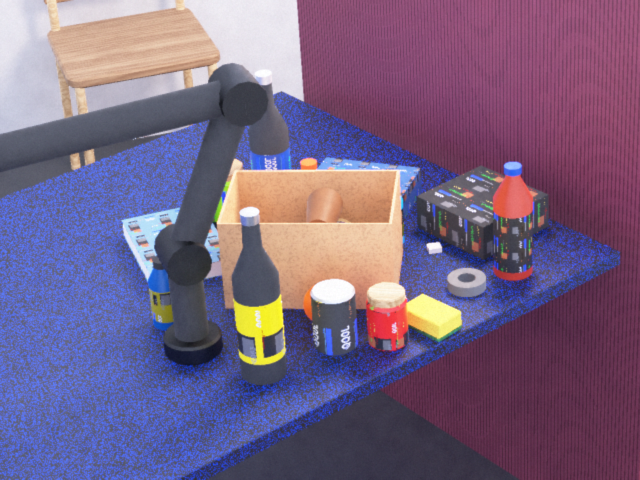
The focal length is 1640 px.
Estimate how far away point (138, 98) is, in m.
5.17
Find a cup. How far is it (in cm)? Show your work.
Pixel: (324, 206)
Edges: (307, 205), (342, 205)
Apparent size = 342 − 307 = 35 px
Physical size ≈ 6.5 cm
Depth = focal length × physical size ÷ apparent size = 1640 × 6.5 ÷ 35 = 304.6 cm
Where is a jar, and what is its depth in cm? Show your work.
Pixel: (387, 316)
Edges: (385, 282), (388, 351)
Apparent size = √((388 − 385)² + (351 − 282)²) = 69 px
Physical size ≈ 11.5 cm
Depth = focal length × physical size ÷ apparent size = 1640 × 11.5 ÷ 69 = 273.3 cm
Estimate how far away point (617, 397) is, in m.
3.24
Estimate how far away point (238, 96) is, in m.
2.55
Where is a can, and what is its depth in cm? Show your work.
Pixel: (334, 317)
Edges: (331, 280), (337, 355)
Apparent size = √((337 − 331)² + (355 − 280)²) = 75 px
Physical size ≈ 12.6 cm
Depth = focal length × physical size ÷ apparent size = 1640 × 12.6 ÷ 75 = 275.5 cm
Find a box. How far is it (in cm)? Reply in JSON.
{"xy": [470, 211], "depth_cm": 300.2}
